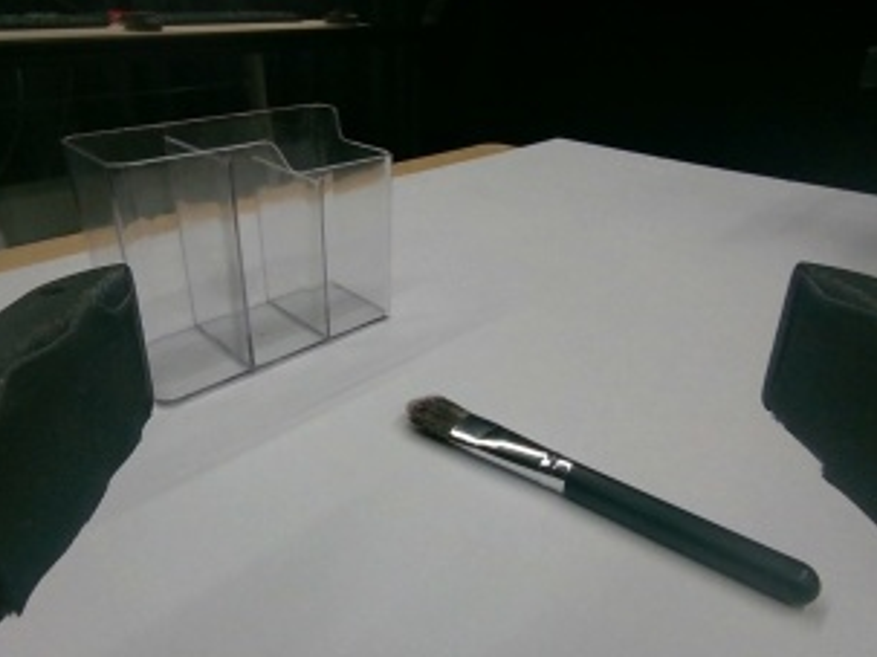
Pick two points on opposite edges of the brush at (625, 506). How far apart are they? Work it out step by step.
True span ≈ 14.0 cm
Opposite edges: (410, 408), (818, 594)
Span in the image = √((818 − 410)² + (594 − 408)²) = 448 px
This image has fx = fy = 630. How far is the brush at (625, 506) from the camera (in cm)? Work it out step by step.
Distance = focal length × true span ÷ span in the image = 630 × 14.0 ÷ 448 = 19.7 cm
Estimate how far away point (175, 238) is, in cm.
23.3
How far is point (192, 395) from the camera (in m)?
0.262
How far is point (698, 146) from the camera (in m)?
1.016
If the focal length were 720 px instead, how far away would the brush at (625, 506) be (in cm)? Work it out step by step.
Distance = focal length × true span ÷ span in the image = 720 × 14.0 ÷ 448 = 22.5 cm
